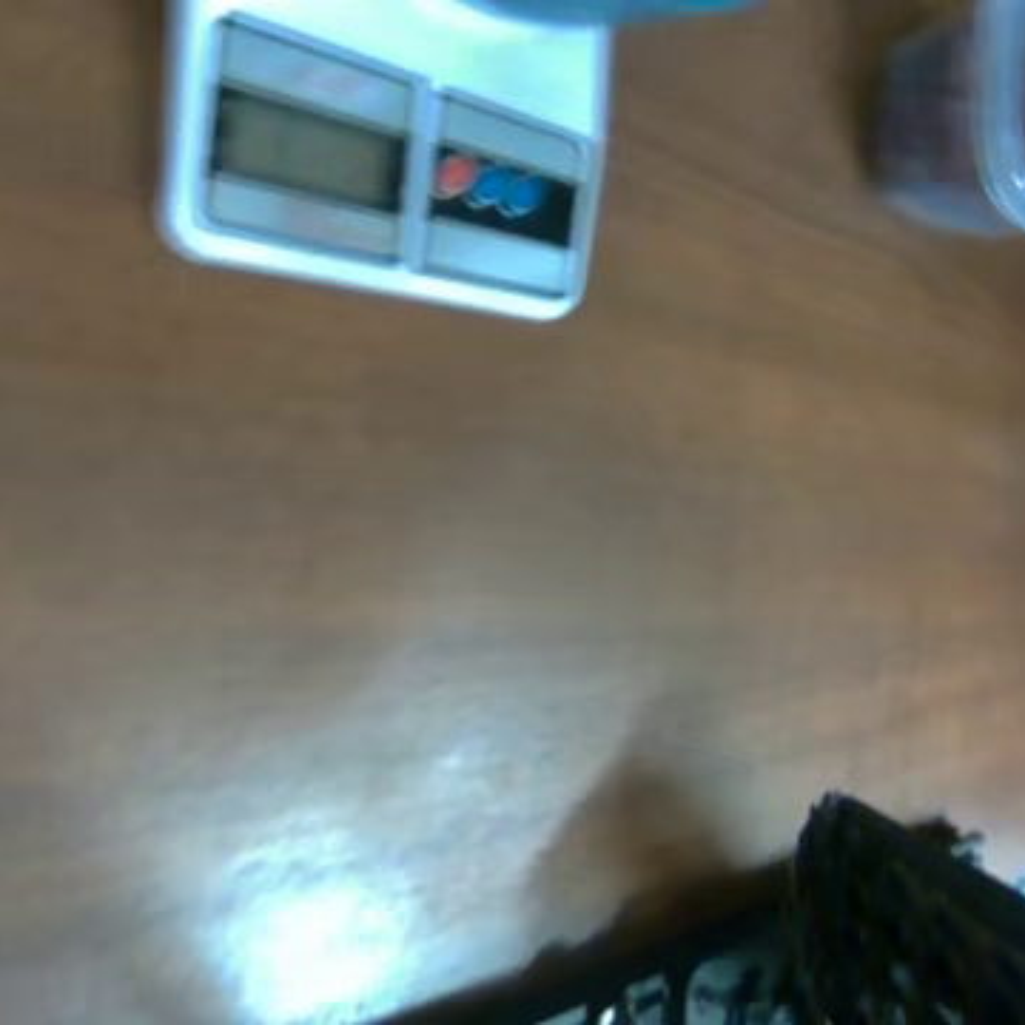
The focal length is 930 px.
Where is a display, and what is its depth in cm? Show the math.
Pixel: (286, 146)
Opposite edges: (300, 188), (318, 114)
Size in pixels = sqrt((318 - 300)^2 + (188 - 114)^2) = 76 px
Real size ≈ 2.2 cm
Depth = focal length * real size / size in pixels = 930 * 2.2 / 76 = 26.9 cm
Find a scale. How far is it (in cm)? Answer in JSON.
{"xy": [388, 126], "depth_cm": 27.7}
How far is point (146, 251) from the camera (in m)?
0.257
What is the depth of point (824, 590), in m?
0.471
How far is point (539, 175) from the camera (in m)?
0.313
